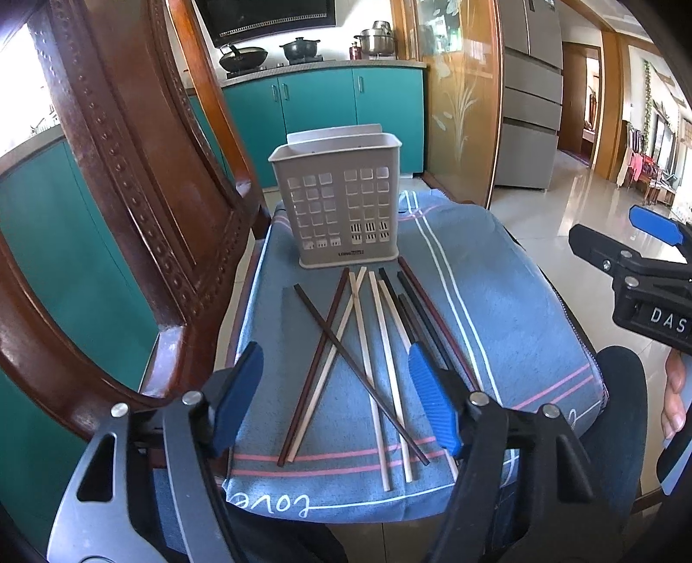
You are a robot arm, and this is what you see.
Tell me the distance from the viewpoint to pixel (229, 115). Reply in plain English.
Approximately 31.7 cm.

am i right that pixel (206, 312) is further from camera than pixel (239, 67)
True or false?
False

Farther one, pixel (498, 173) or pixel (271, 363)? Reply in plain English.
Pixel (498, 173), by depth.

Quick one: depth of pixel (510, 172)? Reply in plain English.
The camera is 135.4 cm from pixel (510, 172).

Report the depth value at pixel (407, 111). Reply in plain English.
I'd estimate 127.8 cm.

